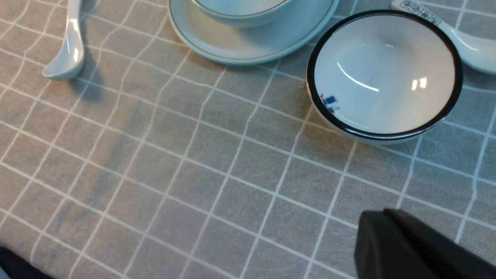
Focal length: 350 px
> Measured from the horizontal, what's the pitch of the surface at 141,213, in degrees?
About 0 deg.
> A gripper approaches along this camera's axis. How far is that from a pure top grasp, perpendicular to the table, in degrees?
About 22 deg.
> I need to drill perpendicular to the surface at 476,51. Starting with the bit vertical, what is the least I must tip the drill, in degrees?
About 10 deg.
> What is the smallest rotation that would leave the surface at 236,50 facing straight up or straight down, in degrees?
About 2 deg.
